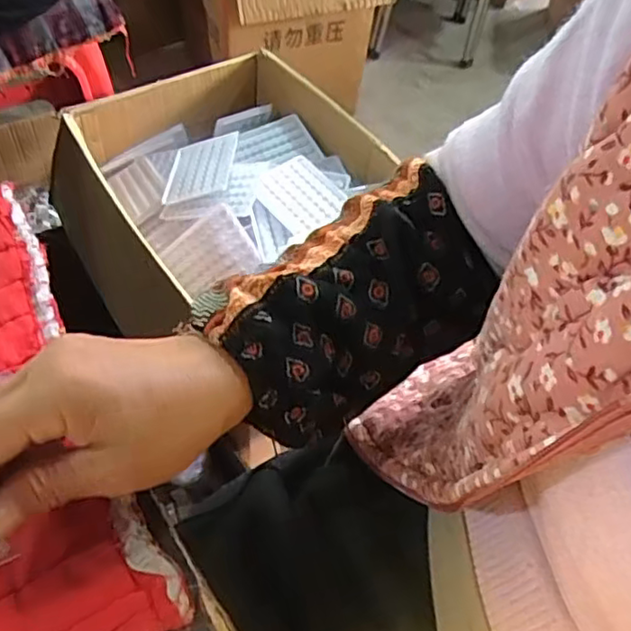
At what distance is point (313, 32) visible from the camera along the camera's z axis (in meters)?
1.473

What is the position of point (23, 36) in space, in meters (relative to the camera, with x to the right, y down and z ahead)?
(-0.499, -0.478, 1.041)

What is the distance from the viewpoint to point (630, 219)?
0.192 meters

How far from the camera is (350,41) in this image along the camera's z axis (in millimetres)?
1609

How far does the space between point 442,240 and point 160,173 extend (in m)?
0.619

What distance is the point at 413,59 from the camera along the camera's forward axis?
191.4 centimetres

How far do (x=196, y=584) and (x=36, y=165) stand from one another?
1098mm

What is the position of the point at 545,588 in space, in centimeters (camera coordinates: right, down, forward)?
(10.2, 12.2, 29.6)

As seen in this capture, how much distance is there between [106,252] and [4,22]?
0.526 metres

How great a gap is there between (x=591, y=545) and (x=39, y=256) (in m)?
0.331

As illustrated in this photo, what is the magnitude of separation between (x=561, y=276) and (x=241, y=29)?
4.346 feet

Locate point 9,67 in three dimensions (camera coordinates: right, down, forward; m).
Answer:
(-0.529, -0.430, 1.051)

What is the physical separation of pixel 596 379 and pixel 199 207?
0.642 metres

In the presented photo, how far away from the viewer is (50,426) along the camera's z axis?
238mm

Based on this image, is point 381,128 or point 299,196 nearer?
point 299,196

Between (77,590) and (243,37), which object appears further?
(243,37)

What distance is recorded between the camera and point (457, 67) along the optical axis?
1951 millimetres

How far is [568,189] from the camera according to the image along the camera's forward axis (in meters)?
0.211

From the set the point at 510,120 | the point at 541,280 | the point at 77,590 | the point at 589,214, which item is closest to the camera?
the point at 589,214

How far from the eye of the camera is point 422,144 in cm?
196.7

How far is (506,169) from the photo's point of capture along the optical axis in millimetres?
309

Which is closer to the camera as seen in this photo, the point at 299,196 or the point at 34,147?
the point at 299,196

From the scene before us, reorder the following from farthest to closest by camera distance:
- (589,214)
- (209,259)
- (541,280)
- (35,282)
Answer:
(209,259)
(35,282)
(541,280)
(589,214)
